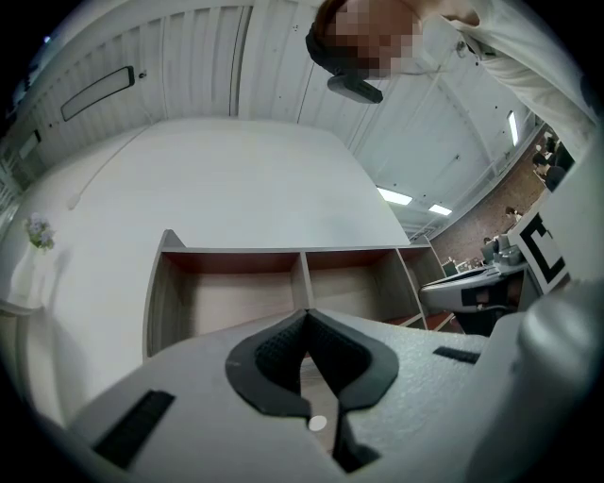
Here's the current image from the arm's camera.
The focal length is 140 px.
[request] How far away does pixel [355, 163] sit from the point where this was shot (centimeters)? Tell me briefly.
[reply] The distance between the lens and pixel [355, 163] is 109.9 cm.
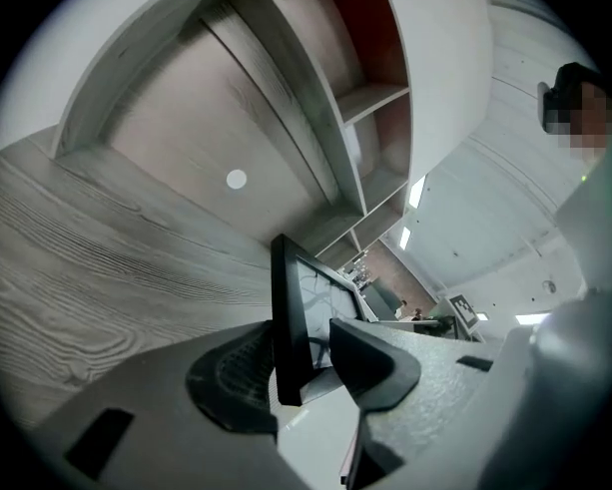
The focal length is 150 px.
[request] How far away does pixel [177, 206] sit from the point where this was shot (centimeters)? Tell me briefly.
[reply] The distance between the lens and pixel [177, 206] is 24.2 cm.
